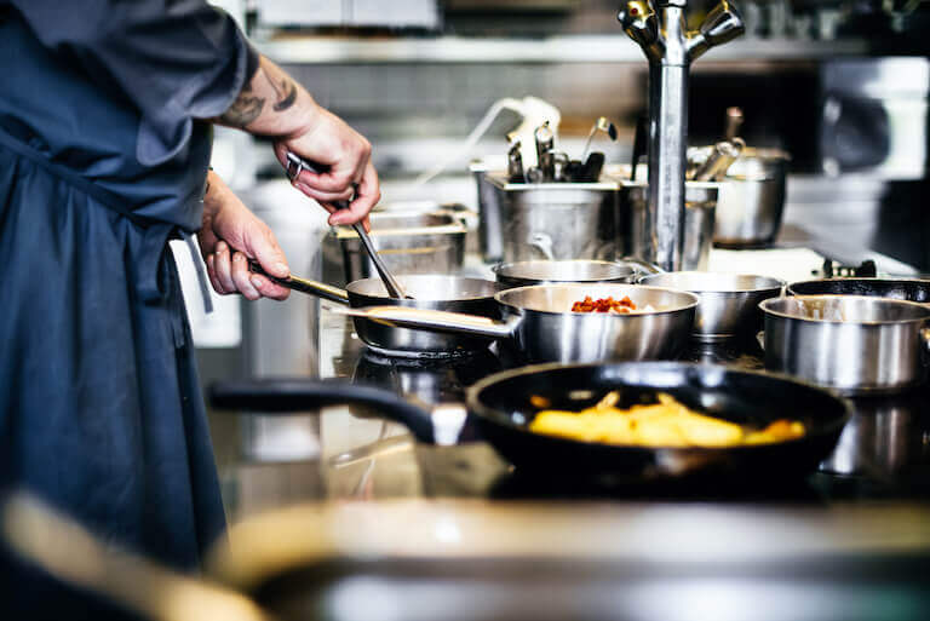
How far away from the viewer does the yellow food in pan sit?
around 1.01 meters
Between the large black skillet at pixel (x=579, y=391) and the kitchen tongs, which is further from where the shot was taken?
the kitchen tongs
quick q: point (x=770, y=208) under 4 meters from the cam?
yes
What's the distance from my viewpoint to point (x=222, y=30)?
around 1.26 meters
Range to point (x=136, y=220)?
around 1.35 meters
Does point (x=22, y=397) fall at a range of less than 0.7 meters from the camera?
no
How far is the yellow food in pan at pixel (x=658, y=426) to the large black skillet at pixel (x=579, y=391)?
around 0.10 meters
